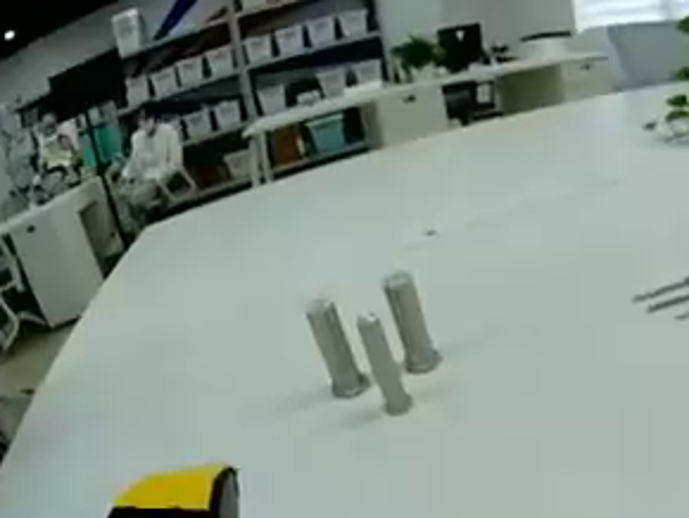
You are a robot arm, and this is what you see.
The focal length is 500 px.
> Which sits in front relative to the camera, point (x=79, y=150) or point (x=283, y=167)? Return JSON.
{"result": "point (x=79, y=150)"}
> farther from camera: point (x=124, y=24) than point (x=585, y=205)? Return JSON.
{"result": true}
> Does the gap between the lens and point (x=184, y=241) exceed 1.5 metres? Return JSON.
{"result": false}
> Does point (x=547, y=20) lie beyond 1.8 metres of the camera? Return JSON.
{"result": true}
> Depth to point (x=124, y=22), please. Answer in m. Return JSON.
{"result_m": 4.63}
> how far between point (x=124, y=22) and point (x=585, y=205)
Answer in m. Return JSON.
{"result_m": 5.50}
